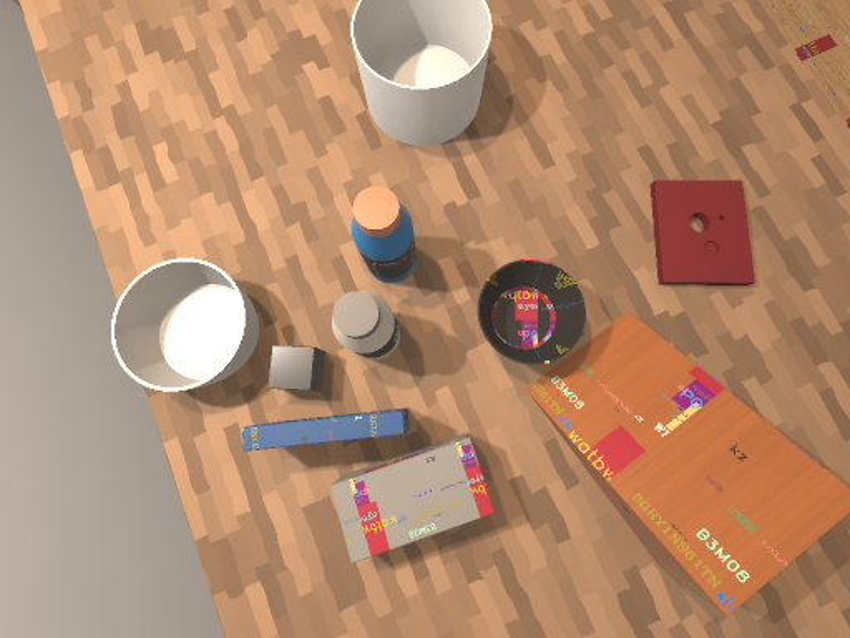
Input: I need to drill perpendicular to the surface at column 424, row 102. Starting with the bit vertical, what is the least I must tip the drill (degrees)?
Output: 89°
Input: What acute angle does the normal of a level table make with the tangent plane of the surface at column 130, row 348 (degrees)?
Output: 7°
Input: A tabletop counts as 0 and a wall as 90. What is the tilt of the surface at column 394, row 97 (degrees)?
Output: 89°
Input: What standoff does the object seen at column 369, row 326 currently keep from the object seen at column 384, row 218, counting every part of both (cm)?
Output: 2.4 cm
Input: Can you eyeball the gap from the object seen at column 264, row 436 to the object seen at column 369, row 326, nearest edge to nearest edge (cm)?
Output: 4.3 cm
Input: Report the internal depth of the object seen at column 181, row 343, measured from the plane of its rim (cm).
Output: 4.2 cm
